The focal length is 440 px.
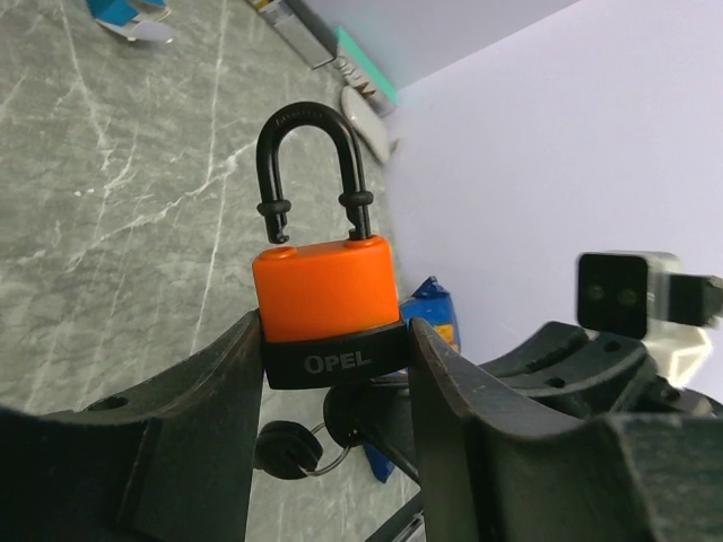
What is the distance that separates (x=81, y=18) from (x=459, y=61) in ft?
2.004

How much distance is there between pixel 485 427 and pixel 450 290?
718 mm

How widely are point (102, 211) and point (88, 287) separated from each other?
0.061 meters

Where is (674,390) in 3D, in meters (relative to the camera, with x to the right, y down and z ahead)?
(0.122, 0.045, 0.169)

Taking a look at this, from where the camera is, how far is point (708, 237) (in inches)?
22.87

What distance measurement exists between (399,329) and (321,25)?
0.628 meters

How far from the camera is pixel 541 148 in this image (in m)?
0.700

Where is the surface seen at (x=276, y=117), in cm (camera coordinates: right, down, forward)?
(-2.4, -4.5, 12.7)

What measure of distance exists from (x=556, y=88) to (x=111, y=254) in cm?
67.7

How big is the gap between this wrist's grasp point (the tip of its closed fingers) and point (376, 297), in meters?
0.025

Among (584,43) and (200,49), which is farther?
(584,43)

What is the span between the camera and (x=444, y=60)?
30.97 inches

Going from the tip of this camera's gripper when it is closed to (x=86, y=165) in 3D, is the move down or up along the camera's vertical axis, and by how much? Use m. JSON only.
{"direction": "up", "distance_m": 0.100}

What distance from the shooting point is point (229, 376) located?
0.095 meters

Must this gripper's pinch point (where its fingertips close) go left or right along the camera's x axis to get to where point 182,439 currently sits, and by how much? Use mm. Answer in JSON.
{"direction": "left", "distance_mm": 22}

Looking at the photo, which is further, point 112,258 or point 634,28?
point 634,28

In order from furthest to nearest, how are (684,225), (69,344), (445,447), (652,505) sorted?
(684,225) → (69,344) → (445,447) → (652,505)

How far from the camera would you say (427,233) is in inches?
31.21

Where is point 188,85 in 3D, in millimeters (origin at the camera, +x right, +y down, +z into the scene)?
(-174, -191, 444)

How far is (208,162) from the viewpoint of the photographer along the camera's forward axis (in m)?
0.441

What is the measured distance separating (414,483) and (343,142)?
1.984 ft

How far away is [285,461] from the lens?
0.482 ft

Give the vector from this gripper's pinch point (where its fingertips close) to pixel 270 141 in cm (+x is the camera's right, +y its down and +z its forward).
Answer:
(-2.0, -5.6, -2.1)

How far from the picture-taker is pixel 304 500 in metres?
0.436

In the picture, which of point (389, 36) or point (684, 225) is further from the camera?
point (389, 36)

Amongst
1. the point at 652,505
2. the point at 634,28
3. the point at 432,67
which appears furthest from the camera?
the point at 432,67

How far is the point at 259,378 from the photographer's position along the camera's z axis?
12.6 cm
